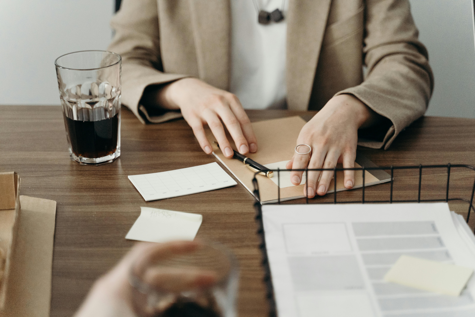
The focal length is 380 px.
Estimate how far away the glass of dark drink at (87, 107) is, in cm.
63.9
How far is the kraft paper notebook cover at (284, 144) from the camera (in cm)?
66.1
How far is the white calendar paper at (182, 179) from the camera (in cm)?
58.7
